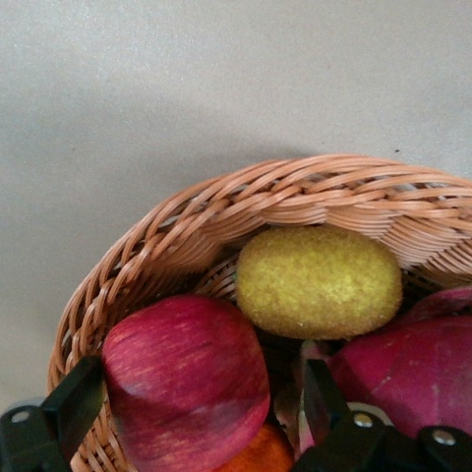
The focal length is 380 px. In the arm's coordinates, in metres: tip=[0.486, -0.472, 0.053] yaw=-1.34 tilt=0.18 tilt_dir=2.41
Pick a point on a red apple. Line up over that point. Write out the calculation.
Red apple: at (186, 380)
Spot straight below the gripper: (203, 384)
Error right in the picture ≈ 0.000 m
Error up in the picture ≈ 0.017 m
Picture right, in the arm's axes = (cos(yaw), sin(yaw)) = (cos(-1.34), sin(-1.34)) = (0.229, -0.973)
Picture up, in the arm's axes = (-sin(yaw), cos(yaw)) = (0.973, 0.229)
Move = error right * picture right + error up * picture up = 0.000 * (0.229, -0.973) + 0.017 * (0.973, 0.229) = (0.017, 0.004) m
New position = tip + move = (0.486, -0.472) + (0.017, 0.004) = (0.503, -0.468) m
Length of the move = sqrt(0.017^2 + 0.004^2) = 0.017 m
Lined up to begin with (within 0.02 m)? 0.017 < 0.02, so yes
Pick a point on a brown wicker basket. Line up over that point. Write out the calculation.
Brown wicker basket: at (324, 187)
Spot straight below the gripper: (203, 384)
Error right in the picture ≈ 0.048 m
Error up in the picture ≈ 0.084 m
Picture right, in the arm's axes = (cos(yaw), sin(yaw)) = (cos(-1.34), sin(-1.34)) = (0.229, -0.973)
Picture up, in the arm's axes = (-sin(yaw), cos(yaw)) = (0.973, 0.229)
Move = error right * picture right + error up * picture up = 0.048 * (0.229, -0.973) + 0.084 * (0.973, 0.229) = (0.093, -0.027) m
New position = tip + move = (0.486, -0.472) + (0.093, -0.027) = (0.579, -0.499) m
Length of the move = sqrt(0.093^2 + (-0.027)^2) = 0.097 m
Lined up to begin with (within 0.02 m)? 0.097 >= 0.02, so no
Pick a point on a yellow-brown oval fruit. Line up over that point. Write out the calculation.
Yellow-brown oval fruit: at (320, 282)
Spot straight below the gripper: (203, 384)
Error right in the picture ≈ 0.047 m
Error up in the picture ≈ 0.050 m
Picture right, in the arm's axes = (cos(yaw), sin(yaw)) = (cos(-1.34), sin(-1.34)) = (0.229, -0.973)
Picture up, in the arm's axes = (-sin(yaw), cos(yaw)) = (0.973, 0.229)
Move = error right * picture right + error up * picture up = 0.047 * (0.229, -0.973) + 0.050 * (0.973, 0.229) = (0.059, -0.034) m
New position = tip + move = (0.486, -0.472) + (0.059, -0.034) = (0.545, -0.506) m
Length of the move = sqrt(0.059^2 + (-0.034)^2) = 0.068 m
Lined up to begin with (within 0.02 m)? 0.068 >= 0.02, so no
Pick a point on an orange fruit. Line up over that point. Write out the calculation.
Orange fruit: at (255, 456)
Spot straight below the gripper: (203, 384)
Error right in the picture ≈ 0.022 m
Error up in the picture ≈ -0.036 m
Picture right, in the arm's axes = (cos(yaw), sin(yaw)) = (cos(-1.34), sin(-1.34)) = (0.229, -0.973)
Picture up, in the arm's axes = (-sin(yaw), cos(yaw)) = (0.973, 0.229)
Move = error right * picture right + error up * picture up = 0.022 * (0.229, -0.973) + (-0.036) * (0.973, 0.229) = (-0.030, -0.030) m
New position = tip + move = (0.486, -0.472) + (-0.030, -0.030) = (0.456, -0.502) m
Length of the move = sqrt((-0.030)^2 + (-0.030)^2) = 0.042 m
Lined up to begin with (within 0.02 m)? 0.042 >= 0.02, so no
